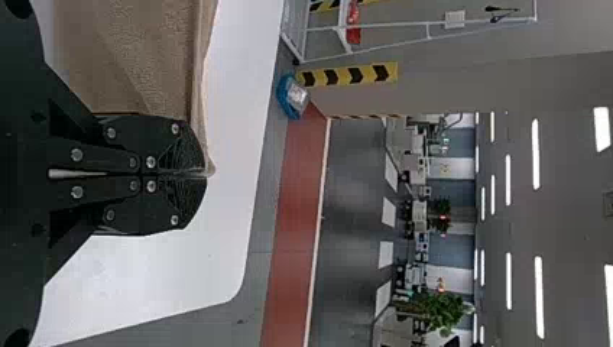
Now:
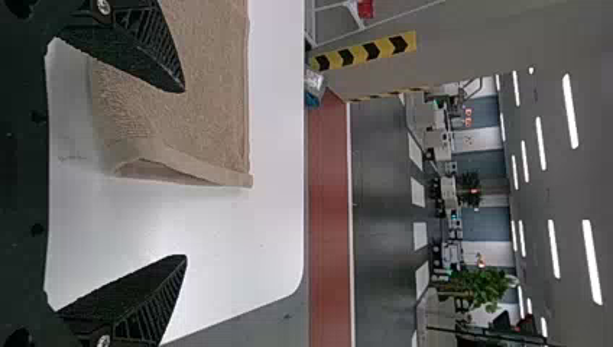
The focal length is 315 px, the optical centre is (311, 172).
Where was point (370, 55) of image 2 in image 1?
[354, 79]
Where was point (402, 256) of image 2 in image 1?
[365, 273]
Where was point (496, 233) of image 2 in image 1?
[459, 260]
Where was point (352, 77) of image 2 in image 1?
[335, 96]
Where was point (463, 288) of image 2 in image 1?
[422, 310]
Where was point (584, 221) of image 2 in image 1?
[537, 258]
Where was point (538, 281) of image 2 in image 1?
[492, 310]
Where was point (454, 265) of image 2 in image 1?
[416, 287]
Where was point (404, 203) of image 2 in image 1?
[373, 221]
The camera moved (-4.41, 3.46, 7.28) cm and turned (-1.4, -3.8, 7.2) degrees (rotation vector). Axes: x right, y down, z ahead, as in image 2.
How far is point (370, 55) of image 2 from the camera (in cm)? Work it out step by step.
Same point in image 1: (354, 79)
Lens distortion: small
Without the rotation = (354, 79) rotated by (1.4, 3.8, -7.2) degrees = (363, 64)
Parallax in y = 64 − 55 = 9 px, too small to triangulate
Estimated depth ≈ 222.7 cm
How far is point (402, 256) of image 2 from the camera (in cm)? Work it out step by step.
Same point in image 1: (365, 273)
Lens distortion: small
Without the rotation = (365, 273) rotated by (1.4, 3.8, -7.2) degrees = (398, 257)
Parallax in x = 398 − 402 = -4 px, too small to triangulate
Estimated depth ≈ 521.3 cm
